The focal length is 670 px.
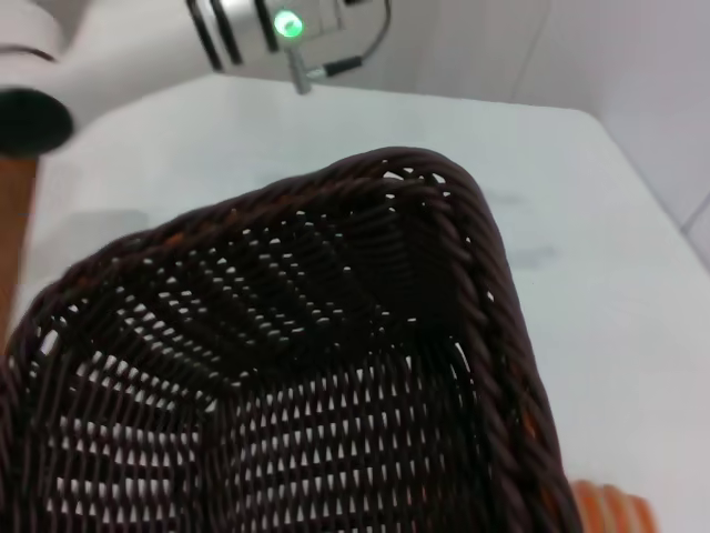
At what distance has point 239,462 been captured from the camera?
373mm

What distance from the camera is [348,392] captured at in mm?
383
